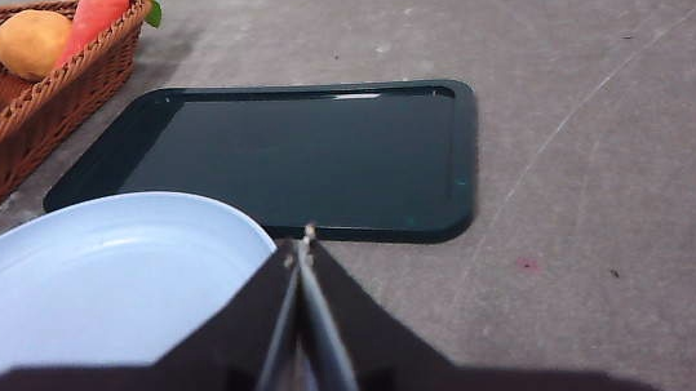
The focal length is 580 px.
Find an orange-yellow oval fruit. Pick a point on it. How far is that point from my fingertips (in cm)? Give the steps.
Where the fingertips would meet: pixel (299, 253), depth: about 13.4 cm
Orange-yellow oval fruit: pixel (29, 40), depth: about 49.1 cm
Forward = object depth - fingertip depth = 49.1 - 13.4 = 35.7 cm
Right of the fingertips: about -22.7 cm
Down from the fingertips: about -11.1 cm
Total distance = sqrt(forward^2 + right^2 + down^2) = sqrt(35.7^2 + (-22.7)^2 + (-11.1)^2) = 43.7 cm
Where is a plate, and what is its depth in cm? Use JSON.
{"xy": [106, 279], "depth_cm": 31.2}
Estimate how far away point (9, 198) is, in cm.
39.1
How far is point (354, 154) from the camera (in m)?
0.369
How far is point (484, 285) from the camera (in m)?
0.269
